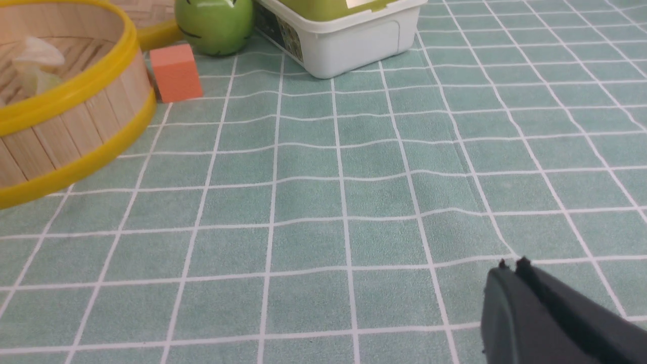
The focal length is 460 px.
Please verify whether the lens is less than 60 centimetres from pixel (42, 79). Yes or no?
=> Yes.
Pixel (535, 208) and pixel (624, 69): which is further from the camera? Answer in a sentence.
=> Pixel (624, 69) is further away.
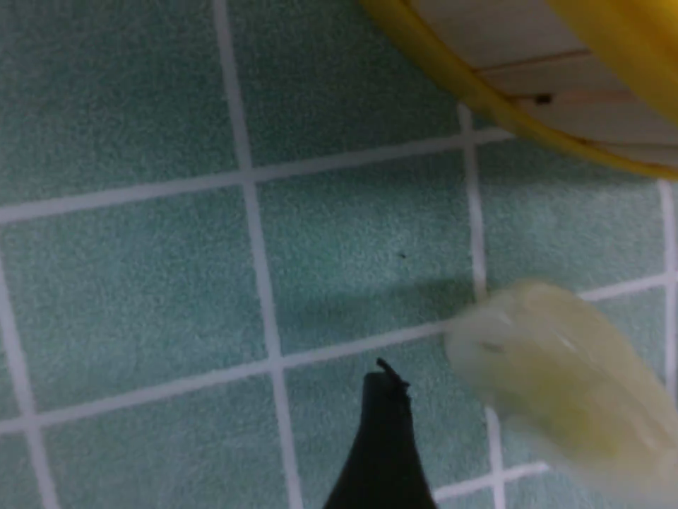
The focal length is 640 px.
Please verify whether the lens is less than 35 centimetres from pixel (418, 304). Yes or no?
=> Yes.
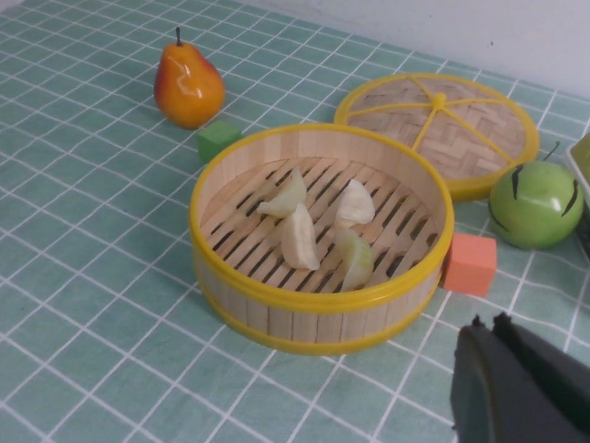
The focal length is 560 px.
Please verify whether the lens is less than 98 centimetres from pixel (311, 130). Yes or no?
=> Yes.
